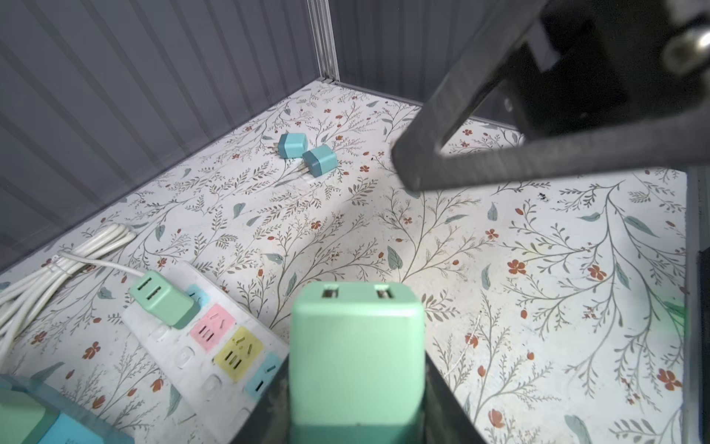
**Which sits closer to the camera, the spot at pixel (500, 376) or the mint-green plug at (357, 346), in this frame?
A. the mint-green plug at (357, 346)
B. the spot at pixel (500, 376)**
A

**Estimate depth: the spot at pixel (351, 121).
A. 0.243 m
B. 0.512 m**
B

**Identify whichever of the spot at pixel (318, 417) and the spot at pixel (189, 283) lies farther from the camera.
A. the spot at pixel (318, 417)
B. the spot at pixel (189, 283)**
B

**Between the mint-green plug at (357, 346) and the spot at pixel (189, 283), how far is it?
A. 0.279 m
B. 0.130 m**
A

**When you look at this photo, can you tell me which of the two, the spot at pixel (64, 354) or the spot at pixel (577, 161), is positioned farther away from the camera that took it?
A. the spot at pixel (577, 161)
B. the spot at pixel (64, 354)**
B

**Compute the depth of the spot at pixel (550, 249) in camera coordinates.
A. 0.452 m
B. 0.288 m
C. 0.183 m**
B

